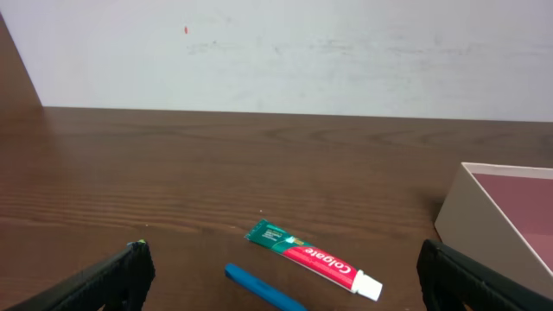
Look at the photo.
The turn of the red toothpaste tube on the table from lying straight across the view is 38°.
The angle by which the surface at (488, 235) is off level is 90°.
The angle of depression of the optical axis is 32°.
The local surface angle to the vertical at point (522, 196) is 0°.
